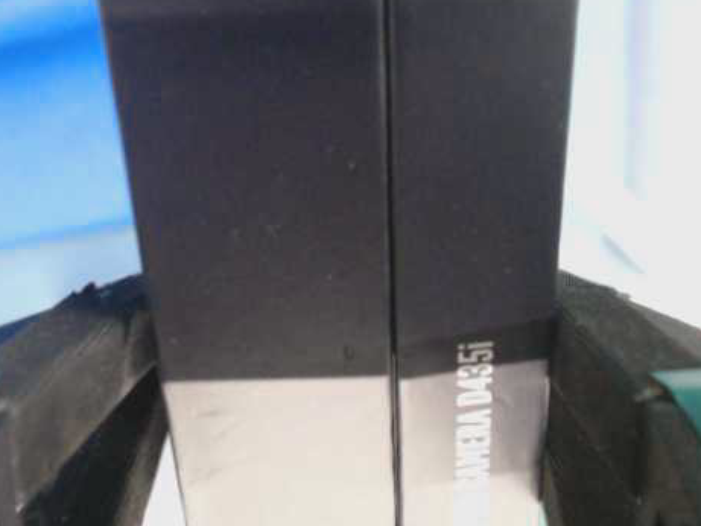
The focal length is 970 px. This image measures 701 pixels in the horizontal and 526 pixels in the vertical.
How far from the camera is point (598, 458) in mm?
135

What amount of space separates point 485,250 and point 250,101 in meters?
0.04

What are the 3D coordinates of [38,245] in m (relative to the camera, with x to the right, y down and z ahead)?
(-0.110, -0.006, 0.342)

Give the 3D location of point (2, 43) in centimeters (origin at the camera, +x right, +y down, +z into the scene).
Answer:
(-10.9, -6.9, 29.9)

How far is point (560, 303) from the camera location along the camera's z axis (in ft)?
0.46

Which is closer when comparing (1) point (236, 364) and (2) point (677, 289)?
(1) point (236, 364)

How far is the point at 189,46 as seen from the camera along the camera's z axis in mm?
115

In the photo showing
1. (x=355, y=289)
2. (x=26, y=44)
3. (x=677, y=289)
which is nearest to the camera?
(x=355, y=289)

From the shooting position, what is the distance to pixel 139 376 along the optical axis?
14.6 cm

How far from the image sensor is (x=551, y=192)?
0.422ft

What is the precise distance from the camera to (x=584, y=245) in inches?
11.06

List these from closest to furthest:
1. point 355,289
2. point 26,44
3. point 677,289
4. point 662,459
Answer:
point 662,459
point 355,289
point 677,289
point 26,44

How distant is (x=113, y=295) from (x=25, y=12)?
7.39 inches

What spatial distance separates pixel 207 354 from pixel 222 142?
0.03 metres

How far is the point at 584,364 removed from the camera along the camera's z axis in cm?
13.0

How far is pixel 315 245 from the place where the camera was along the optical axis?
0.13m

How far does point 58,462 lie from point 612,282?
18.0 cm

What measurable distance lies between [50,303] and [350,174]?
0.892 feet

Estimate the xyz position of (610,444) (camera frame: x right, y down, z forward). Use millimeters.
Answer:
(33, 23, 125)

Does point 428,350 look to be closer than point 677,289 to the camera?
Yes

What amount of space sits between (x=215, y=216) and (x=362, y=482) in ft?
0.16

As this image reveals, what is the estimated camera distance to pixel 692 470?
0.317 ft

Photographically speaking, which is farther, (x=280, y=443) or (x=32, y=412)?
(x=280, y=443)
